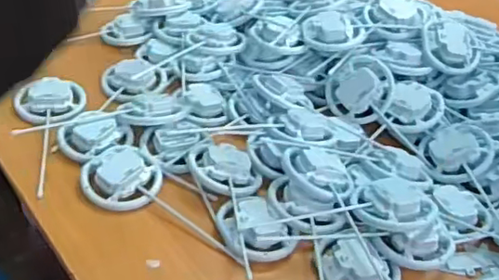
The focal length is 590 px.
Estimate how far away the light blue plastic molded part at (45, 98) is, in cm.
88.1
